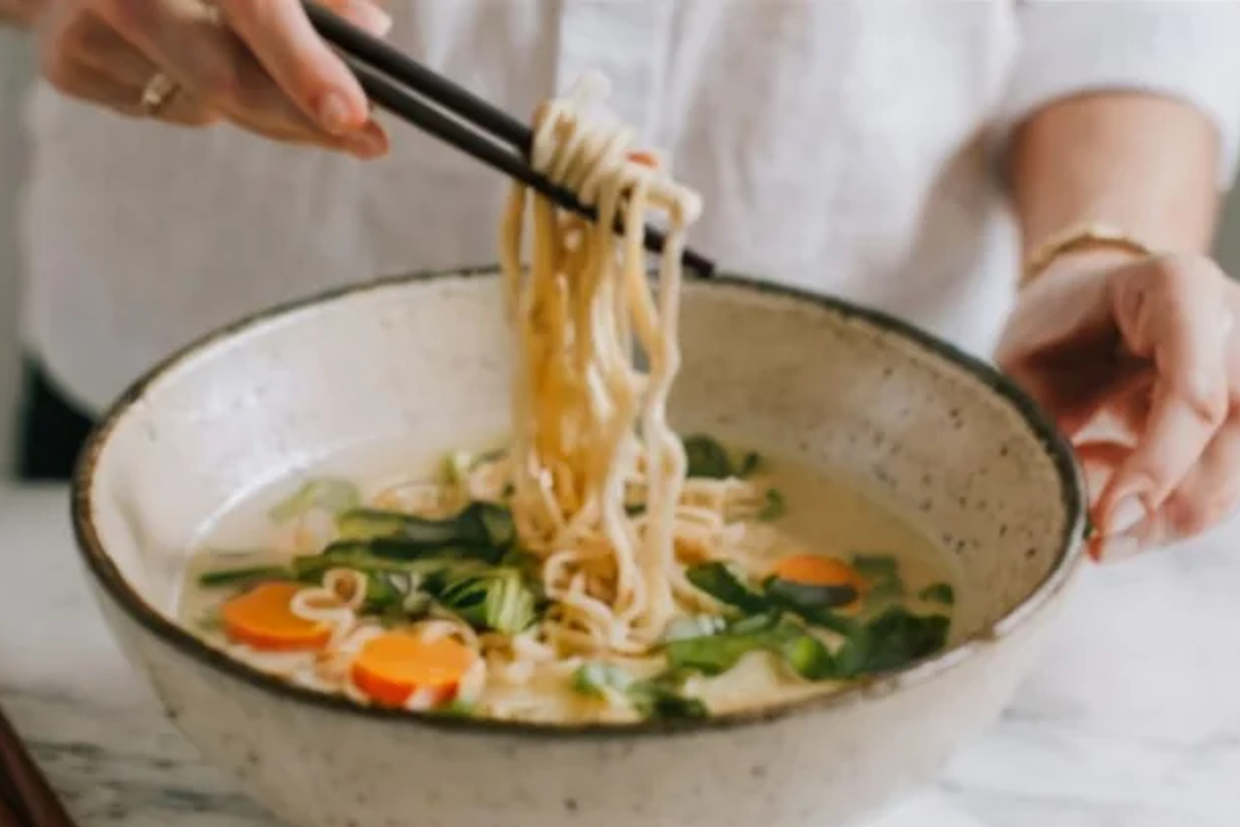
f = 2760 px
Which of the gold bracelet @ (1080, 243) and the carrot slice @ (410, 669) is at the front, depth-wise?
a) the gold bracelet
b) the carrot slice
b)

Could you estimate how far the spot at (375, 426) is from the camera?
a) 804 mm
b) 1469 mm
c) 2685 mm
a)

In three-dimensional space, how far apart are the gold bracelet @ (1080, 243) and the carrot slice @ (410, 669)?
a) 390 mm
b) 248 mm
b)

How far apart, point to point, are the spot at (86, 231) and the spot at (703, 326)?
a) 112 mm
b) 234 mm
b)

Give the depth of the spot at (86, 231) relative to the camera.
a) 1580 mm
b) 2722 mm
c) 4691 mm
d) 917 mm
d)

What's the depth of the spot at (703, 326) in this frame?
a) 1441 mm
b) 800 mm
b)

Kindly provide the distance between the spot at (375, 426) and the spot at (758, 33).
a) 321 mm
b) 86 mm
c) 44 mm
d) 166 mm
d)

How far is the spot at (758, 33) from where the picture was taken?
a) 174 mm
b) 830 mm
c) 80 mm
d) 380 mm
b)

